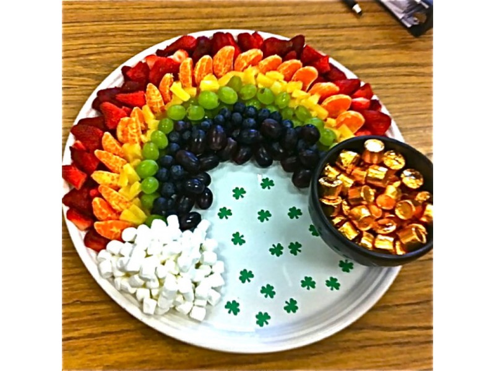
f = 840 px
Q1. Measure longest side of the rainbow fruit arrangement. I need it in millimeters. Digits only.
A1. 316

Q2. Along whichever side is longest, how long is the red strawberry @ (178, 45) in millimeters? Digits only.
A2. 43

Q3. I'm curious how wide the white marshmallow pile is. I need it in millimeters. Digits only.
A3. 116

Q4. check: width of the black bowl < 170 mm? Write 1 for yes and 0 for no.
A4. 1

